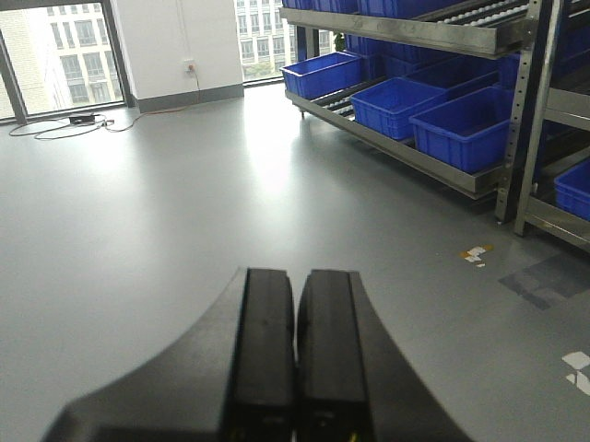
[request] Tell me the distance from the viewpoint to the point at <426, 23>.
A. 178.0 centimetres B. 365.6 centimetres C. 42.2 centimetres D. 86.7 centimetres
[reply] A.
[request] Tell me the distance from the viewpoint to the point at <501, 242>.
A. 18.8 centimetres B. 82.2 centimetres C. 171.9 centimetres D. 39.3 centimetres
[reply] C.
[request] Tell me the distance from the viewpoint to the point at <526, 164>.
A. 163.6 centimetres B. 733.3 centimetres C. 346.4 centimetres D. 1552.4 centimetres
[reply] A.
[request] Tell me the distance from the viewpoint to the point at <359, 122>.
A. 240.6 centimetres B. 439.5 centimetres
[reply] A.
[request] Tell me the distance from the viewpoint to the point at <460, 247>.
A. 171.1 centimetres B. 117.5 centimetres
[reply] A.
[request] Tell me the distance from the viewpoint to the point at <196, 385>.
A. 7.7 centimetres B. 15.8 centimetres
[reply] A.
